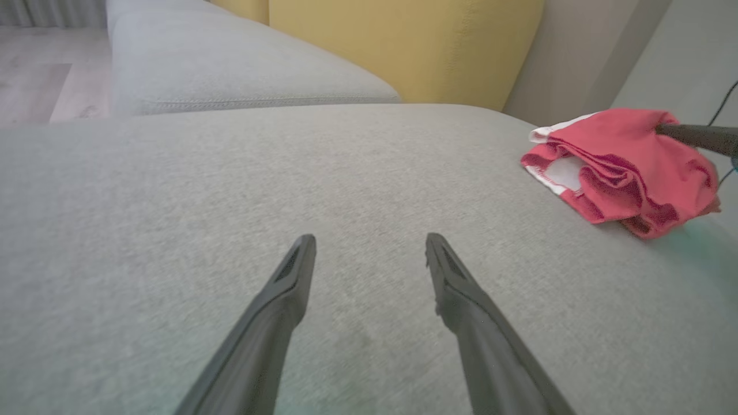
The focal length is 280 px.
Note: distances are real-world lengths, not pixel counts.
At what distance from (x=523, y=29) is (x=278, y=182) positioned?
30.16 inches

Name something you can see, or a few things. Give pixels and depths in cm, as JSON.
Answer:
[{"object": "garment", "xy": [622, 167], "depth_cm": 22.5}, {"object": "yellow back cushion", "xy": [404, 45], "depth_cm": 68.3}]

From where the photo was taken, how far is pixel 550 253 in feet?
0.612

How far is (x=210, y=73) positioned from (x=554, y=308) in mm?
562

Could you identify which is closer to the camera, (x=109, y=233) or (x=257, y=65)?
(x=109, y=233)

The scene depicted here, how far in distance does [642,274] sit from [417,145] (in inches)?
8.09

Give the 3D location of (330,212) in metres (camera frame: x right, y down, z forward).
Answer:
(-0.023, -0.004, 0.169)

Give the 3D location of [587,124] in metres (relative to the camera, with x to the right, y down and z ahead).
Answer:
(0.212, -0.093, 0.267)

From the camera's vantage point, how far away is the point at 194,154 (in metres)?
0.196

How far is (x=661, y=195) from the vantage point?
0.215 m

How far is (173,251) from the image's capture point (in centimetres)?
12.8

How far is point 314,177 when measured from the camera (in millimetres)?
196

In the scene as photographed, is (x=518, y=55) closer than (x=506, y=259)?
No

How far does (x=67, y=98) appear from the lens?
1097 millimetres

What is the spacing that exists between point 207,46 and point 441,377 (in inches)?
28.05

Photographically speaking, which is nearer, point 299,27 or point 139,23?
point 139,23

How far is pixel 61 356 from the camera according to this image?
0.088 metres

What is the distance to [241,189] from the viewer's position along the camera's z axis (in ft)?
0.562
